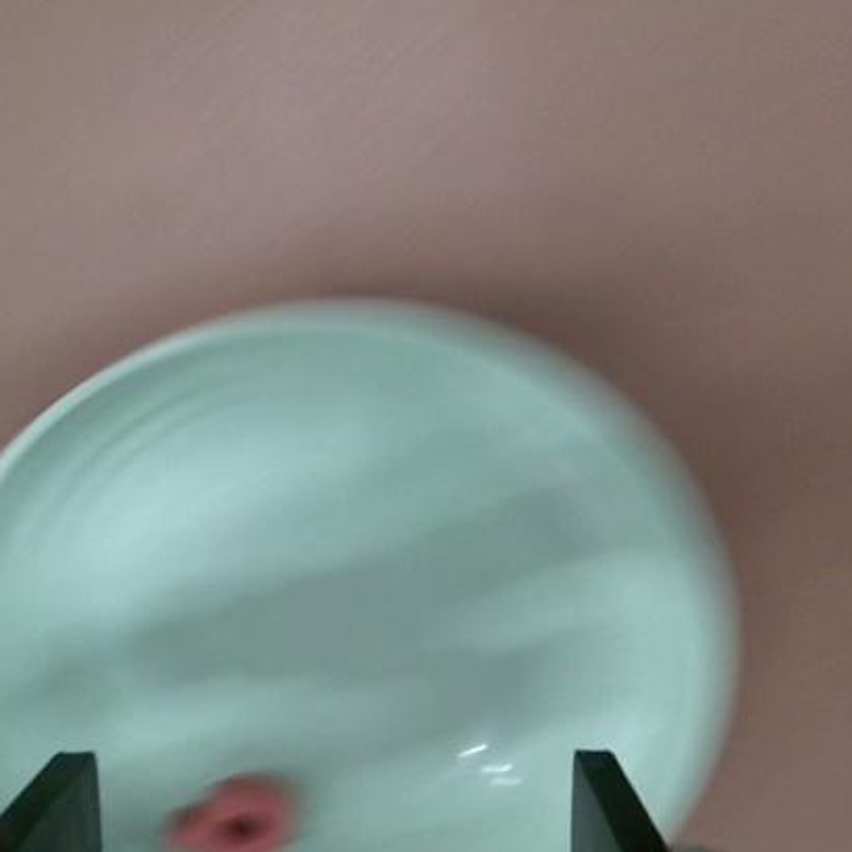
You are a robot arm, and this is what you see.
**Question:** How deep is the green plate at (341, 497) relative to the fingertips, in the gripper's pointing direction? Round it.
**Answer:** roughly 4cm

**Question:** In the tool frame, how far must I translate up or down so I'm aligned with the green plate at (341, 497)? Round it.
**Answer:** up 5cm

